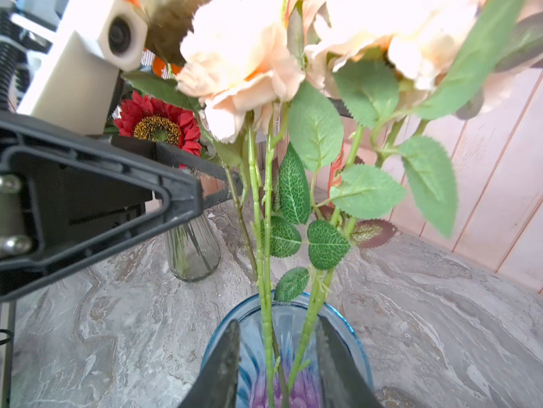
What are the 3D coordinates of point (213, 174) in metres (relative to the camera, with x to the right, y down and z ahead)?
(-0.048, -0.022, 0.187)

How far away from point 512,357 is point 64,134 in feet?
1.788

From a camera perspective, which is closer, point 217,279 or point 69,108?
point 69,108

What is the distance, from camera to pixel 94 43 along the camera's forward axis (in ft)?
0.399

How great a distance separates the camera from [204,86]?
0.106 metres

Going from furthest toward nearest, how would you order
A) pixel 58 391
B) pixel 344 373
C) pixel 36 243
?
pixel 58 391 → pixel 36 243 → pixel 344 373

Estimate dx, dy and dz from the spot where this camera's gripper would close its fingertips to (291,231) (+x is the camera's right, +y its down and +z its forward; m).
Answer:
(0.013, -0.031, 0.062)

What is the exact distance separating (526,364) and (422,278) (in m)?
0.158

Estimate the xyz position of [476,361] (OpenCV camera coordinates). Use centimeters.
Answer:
(29.7, 21.3, 32.5)

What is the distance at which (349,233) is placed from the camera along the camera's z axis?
0.465 feet

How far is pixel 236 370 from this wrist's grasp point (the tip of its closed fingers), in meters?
0.028

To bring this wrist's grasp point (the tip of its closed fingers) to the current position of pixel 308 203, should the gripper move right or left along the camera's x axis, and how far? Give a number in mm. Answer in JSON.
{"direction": "right", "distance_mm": 23}

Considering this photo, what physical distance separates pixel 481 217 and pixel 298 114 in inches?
21.13

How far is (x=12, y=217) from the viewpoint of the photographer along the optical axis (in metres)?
0.086

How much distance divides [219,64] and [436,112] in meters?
0.093

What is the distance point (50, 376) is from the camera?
1.122ft

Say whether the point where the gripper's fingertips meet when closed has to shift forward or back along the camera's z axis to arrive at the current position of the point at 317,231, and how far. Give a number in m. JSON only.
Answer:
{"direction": "forward", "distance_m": 0.050}

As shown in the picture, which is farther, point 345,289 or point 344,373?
point 345,289

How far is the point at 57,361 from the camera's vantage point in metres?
0.357

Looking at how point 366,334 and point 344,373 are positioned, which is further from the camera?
point 366,334

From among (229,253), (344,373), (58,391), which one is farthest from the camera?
(229,253)

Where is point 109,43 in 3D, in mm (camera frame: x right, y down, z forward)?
(-92, -86, 129)

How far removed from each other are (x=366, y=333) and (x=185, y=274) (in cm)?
33.8

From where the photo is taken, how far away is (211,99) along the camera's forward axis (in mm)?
108

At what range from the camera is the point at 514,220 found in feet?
1.370

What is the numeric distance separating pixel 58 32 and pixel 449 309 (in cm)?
55.6

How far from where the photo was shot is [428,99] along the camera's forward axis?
91 mm
